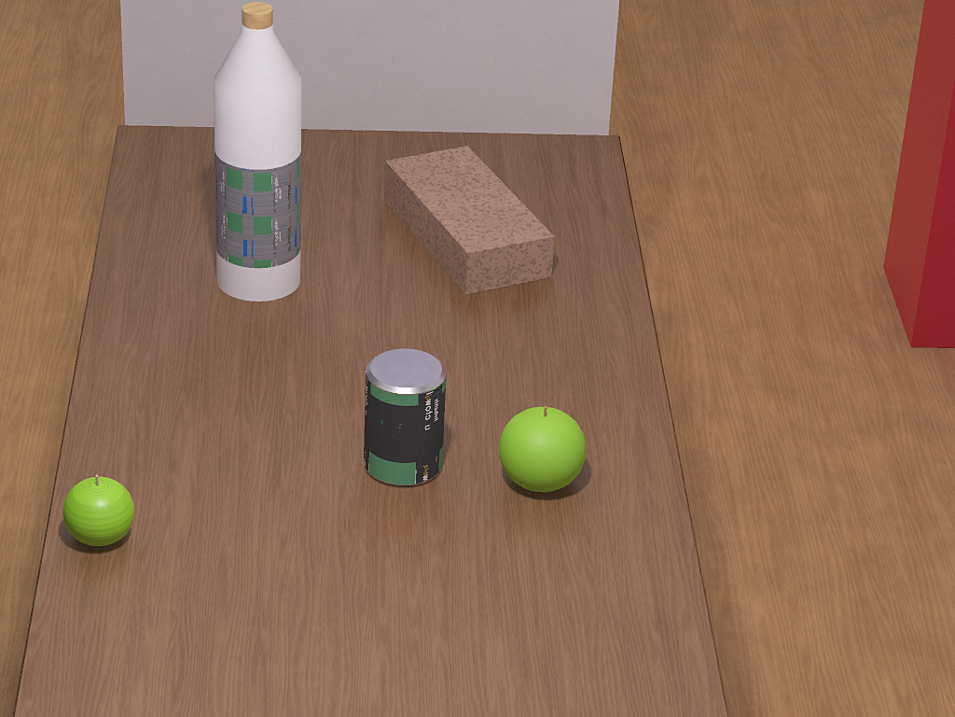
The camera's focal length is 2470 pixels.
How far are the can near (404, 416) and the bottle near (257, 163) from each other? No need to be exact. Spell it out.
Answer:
Thirty-seven centimetres.
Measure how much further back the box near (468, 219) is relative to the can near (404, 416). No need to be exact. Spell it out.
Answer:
Thirty-seven centimetres.
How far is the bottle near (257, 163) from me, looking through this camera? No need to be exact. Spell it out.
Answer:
Two hundred forty-seven centimetres.
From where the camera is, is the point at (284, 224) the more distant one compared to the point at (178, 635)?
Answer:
Yes.
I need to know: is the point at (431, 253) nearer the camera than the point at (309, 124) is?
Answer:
Yes.
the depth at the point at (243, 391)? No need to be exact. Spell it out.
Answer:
Two hundred forty-two centimetres.
